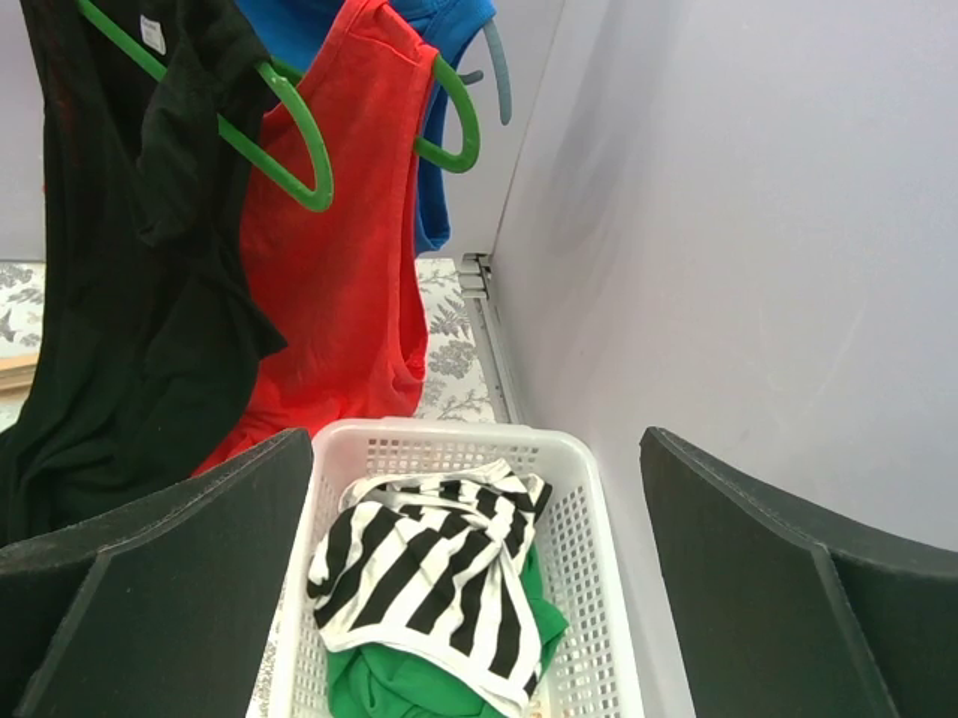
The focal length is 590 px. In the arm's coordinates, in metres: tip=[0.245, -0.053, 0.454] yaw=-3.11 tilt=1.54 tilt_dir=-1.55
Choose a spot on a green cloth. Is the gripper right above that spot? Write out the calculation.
Green cloth: pixel (377, 681)
Going straight down, the gripper lands at: (382, 697)
Offset right in the picture ~ -0.005 m
Offset up in the picture ~ 0.011 m
Picture right, in the arm's axes = (cos(yaw), sin(yaw)) = (cos(-3.11), sin(-3.11)) = (-1.000, -0.032)
Picture up, in the arm's axes = (-sin(yaw), cos(yaw)) = (0.032, -1.000)
Move = offset right * picture right + offset up * picture up = -0.005 * (-1.000, -0.032) + 0.011 * (0.032, -1.000) = (0.005, -0.011) m
Target = tip + move = (0.245, -0.053) + (0.005, -0.011) = (0.250, -0.064) m
Length of the move = sqrt(0.005**2 + (-0.011)**2) = 0.012 m
Lined up (within 0.02 m)? 0.012 < 0.02, so yes
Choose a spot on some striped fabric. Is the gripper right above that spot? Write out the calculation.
Striped fabric: pixel (416, 564)
Going straight down, the gripper lands at: (382, 697)
Offset right in the picture ~ 0.017 m
Offset up in the picture ~ 0.095 m
Picture right, in the arm's axes = (cos(yaw), sin(yaw)) = (cos(-3.11), sin(-3.11)) = (-1.000, -0.032)
Picture up, in the arm's axes = (-sin(yaw), cos(yaw)) = (0.032, -1.000)
Move = offset right * picture right + offset up * picture up = 0.017 * (-1.000, -0.032) + 0.095 * (0.032, -1.000) = (-0.014, -0.096) m
Target = tip + move = (0.245, -0.053) + (-0.014, -0.096) = (0.231, -0.149) m
Length of the move = sqrt((-0.014)**2 + (-0.096)**2) = 0.097 m
Lined up (within 0.02 m)? 0.097 >= 0.02, so no
